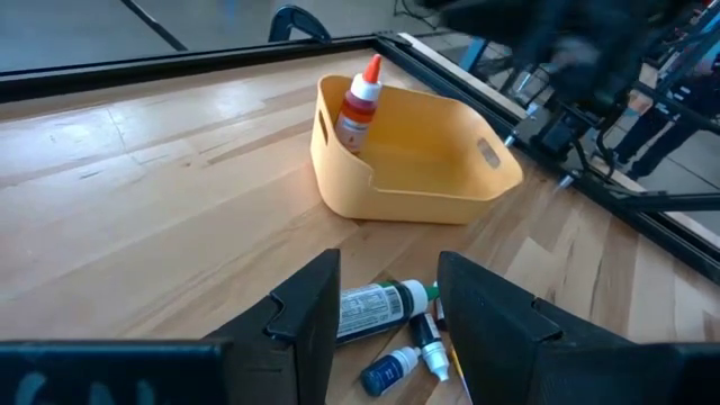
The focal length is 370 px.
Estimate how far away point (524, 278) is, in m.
0.385
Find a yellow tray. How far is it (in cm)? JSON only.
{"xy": [433, 168], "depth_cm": 47.0}
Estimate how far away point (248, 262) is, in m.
0.286
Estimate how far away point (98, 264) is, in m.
0.244
